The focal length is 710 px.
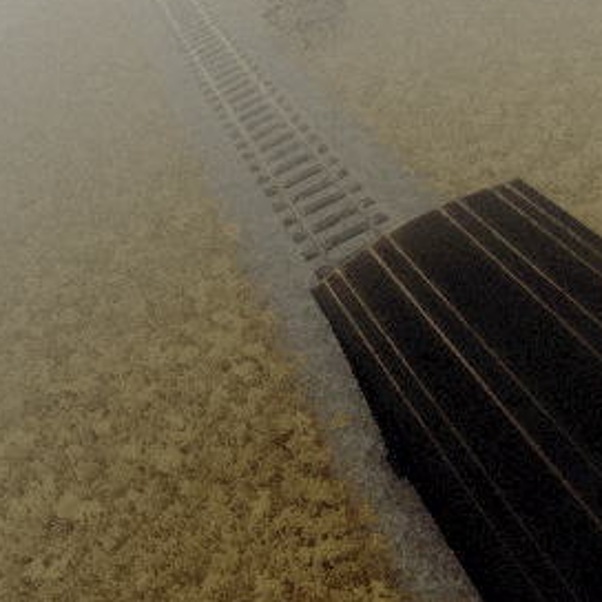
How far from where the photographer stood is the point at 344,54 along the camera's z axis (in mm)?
29030

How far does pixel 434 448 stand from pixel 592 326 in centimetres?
219

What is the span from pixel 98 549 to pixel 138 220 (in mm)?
13096

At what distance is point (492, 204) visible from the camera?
32.3 feet

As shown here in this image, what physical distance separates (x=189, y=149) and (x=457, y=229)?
19525mm

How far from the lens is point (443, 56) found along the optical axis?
2575 cm

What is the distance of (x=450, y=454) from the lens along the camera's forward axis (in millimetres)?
7192

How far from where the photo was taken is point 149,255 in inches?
912

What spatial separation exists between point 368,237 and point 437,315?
10.4m

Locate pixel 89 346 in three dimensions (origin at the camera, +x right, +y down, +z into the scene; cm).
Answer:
(-605, 136, 2084)

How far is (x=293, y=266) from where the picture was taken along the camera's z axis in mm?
19171

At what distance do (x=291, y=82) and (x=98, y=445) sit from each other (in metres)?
17.0

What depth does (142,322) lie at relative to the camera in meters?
20.8

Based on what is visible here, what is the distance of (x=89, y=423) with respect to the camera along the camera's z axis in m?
17.7

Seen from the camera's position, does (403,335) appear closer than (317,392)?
Yes

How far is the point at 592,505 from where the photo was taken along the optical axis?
6088 mm

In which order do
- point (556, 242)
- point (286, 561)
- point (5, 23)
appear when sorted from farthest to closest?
1. point (5, 23)
2. point (286, 561)
3. point (556, 242)

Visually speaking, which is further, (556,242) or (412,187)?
(412,187)

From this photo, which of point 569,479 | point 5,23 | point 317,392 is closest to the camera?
point 569,479

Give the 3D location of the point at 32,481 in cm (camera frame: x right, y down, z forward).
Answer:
(-634, 432, 1701)

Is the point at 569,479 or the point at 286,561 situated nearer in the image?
the point at 569,479

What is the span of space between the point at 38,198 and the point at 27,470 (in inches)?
617
